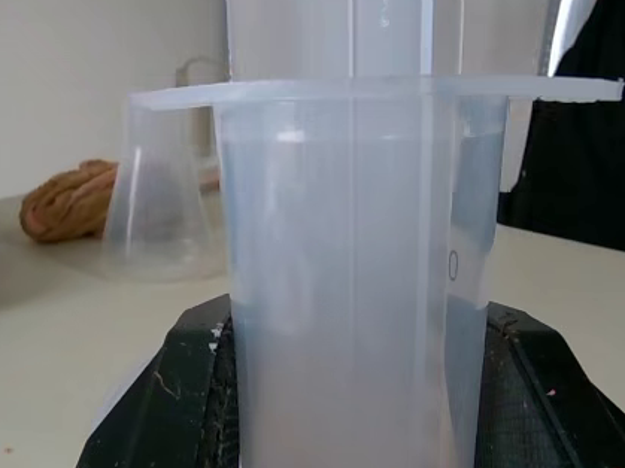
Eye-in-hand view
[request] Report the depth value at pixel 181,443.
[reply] 0.059 m.
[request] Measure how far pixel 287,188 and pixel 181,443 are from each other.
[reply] 0.033 m.
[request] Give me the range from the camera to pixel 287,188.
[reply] 0.074 m.
